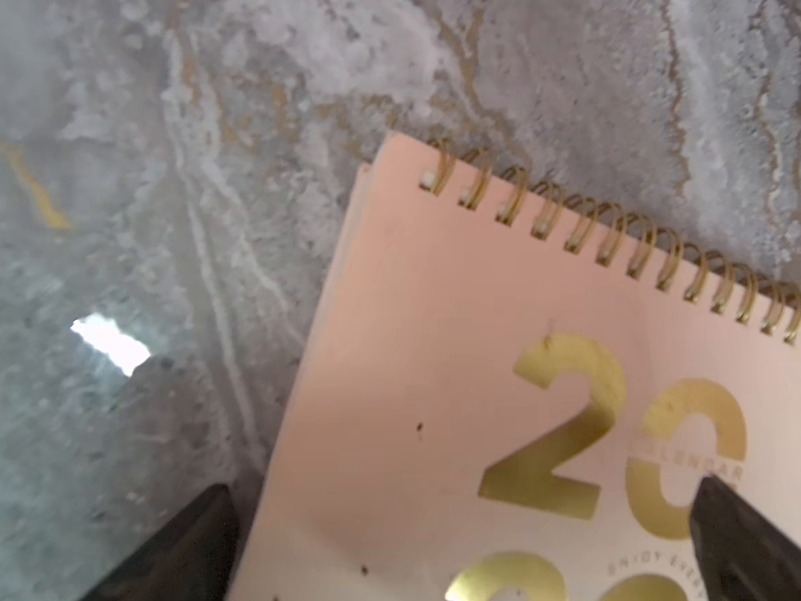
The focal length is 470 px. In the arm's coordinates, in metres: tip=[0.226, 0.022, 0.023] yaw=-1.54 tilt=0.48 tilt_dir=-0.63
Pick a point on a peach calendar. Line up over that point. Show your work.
Peach calendar: pixel (455, 369)
Where the gripper would land: (467, 502)
Gap right in the picture ≈ -0.002 m
Gap up in the picture ≈ 0.026 m
Picture right, in the arm's axes = (cos(yaw), sin(yaw)) = (cos(-1.54), sin(-1.54)) = (0.031, -1.000)
Picture up, in the arm's axes = (-sin(yaw), cos(yaw)) = (1.000, 0.031)
Move = gap right × picture right + gap up × picture up = -0.002 × (0.031, -1.000) + 0.026 × (1.000, 0.031) = (0.026, 0.003) m
Goal = tip + move = (0.226, 0.022) + (0.026, 0.003) = (0.252, 0.025) m
Distance to move = √(0.026² + 0.003²) = 0.026 m
Lined up before the move (within 0.02 m)? 0.026 ≥ 0.02, so no
